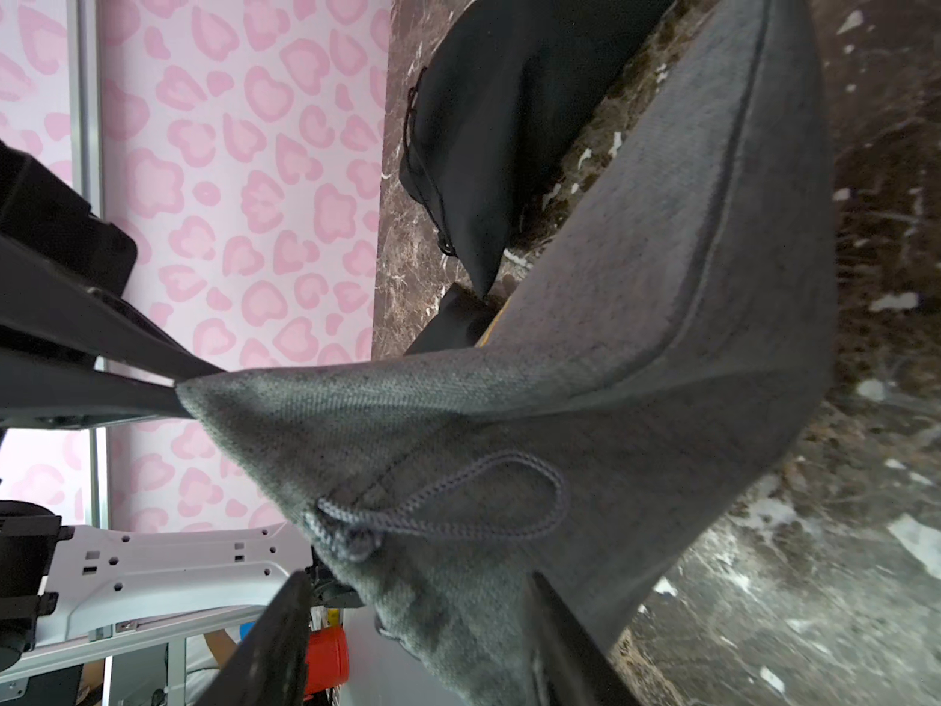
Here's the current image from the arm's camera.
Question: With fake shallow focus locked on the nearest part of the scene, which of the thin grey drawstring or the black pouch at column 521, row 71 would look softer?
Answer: the black pouch

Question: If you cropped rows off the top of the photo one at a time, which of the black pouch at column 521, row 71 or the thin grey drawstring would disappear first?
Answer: the black pouch

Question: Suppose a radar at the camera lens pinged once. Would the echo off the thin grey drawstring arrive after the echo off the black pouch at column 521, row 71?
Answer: no

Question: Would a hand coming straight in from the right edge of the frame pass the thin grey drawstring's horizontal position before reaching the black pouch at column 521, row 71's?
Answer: no

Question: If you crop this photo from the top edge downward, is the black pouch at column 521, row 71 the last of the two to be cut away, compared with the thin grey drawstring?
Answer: no

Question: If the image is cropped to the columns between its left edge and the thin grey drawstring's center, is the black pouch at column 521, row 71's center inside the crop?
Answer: no

